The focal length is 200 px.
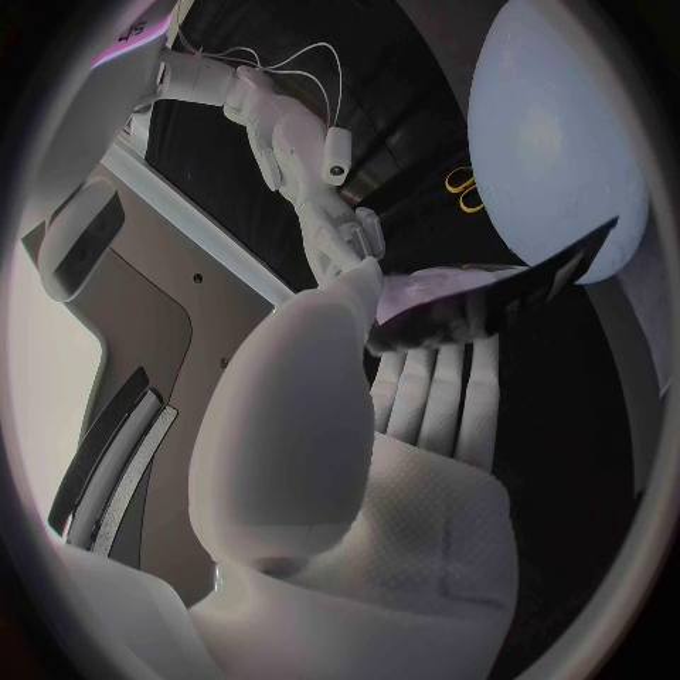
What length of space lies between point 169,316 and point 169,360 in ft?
0.789

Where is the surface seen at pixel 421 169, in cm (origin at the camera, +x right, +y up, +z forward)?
(48.9, 83.7, 93.9)

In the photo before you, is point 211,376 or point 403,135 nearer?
point 403,135

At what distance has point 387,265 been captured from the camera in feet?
3.391

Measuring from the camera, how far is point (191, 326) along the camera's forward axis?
1098 millimetres

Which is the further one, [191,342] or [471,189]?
[191,342]

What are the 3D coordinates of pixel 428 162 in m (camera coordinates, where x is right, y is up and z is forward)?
(0.520, 0.853, 0.892)

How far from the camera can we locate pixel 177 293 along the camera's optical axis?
41.48 inches

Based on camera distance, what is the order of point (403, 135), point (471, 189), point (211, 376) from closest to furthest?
point (471, 189) → point (403, 135) → point (211, 376)

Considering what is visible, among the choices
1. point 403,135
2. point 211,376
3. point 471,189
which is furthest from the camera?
point 211,376

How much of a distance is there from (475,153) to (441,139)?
1133 mm

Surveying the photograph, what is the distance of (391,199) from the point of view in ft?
3.709

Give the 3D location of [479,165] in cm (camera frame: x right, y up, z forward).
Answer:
(10.7, 10.9, 10.2)

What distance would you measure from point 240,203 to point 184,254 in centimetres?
52.6

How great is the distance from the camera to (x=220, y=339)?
1236 millimetres

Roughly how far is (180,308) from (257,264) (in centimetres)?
72.7

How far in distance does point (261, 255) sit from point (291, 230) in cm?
40.9

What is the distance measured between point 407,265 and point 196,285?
1.417 m

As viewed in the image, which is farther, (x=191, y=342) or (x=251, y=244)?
(x=251, y=244)

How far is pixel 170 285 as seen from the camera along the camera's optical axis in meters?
1.023

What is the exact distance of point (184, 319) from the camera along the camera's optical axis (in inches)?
42.17

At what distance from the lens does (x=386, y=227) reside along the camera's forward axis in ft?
3.691

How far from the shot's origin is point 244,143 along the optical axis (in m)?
0.891
